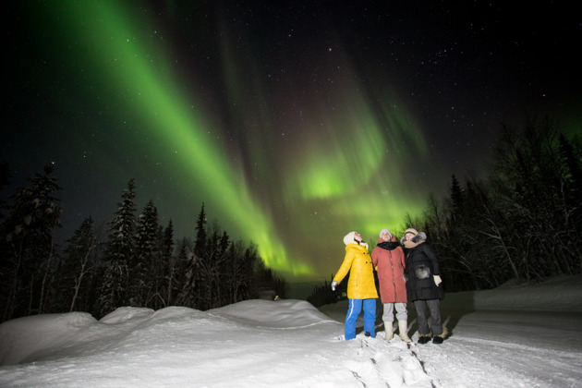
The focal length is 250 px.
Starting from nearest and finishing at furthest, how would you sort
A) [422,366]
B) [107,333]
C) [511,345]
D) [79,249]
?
[422,366]
[511,345]
[107,333]
[79,249]

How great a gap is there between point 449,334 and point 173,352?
4.97m

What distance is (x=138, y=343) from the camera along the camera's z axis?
152 inches

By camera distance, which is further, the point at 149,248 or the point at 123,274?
the point at 149,248

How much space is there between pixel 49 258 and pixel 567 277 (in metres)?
34.0

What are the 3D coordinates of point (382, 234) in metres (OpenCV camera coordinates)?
(1.72, 0.75, 4.68)

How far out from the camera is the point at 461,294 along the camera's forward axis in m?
18.5

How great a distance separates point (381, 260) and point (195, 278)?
32883mm

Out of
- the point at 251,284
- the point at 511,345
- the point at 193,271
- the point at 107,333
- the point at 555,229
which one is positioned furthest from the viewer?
the point at 251,284

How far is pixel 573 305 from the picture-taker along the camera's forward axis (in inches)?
403

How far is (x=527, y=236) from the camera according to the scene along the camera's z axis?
17.6 m

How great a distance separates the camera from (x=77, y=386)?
2053 millimetres

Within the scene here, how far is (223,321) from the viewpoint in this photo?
5.40 metres

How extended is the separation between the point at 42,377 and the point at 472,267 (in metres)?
30.6

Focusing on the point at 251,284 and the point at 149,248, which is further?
the point at 251,284

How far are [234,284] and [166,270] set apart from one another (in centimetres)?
1035

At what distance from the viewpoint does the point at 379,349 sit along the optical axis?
3.15 metres

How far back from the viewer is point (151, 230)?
1219 inches

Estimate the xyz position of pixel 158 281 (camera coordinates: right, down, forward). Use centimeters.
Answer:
(-1590, 1047, 2992)

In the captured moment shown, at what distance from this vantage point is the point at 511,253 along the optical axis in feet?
65.8

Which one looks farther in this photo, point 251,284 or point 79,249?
point 251,284

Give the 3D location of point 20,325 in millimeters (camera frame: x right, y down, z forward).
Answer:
(-7226, 3520, 6672)

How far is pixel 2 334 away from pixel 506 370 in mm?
10617
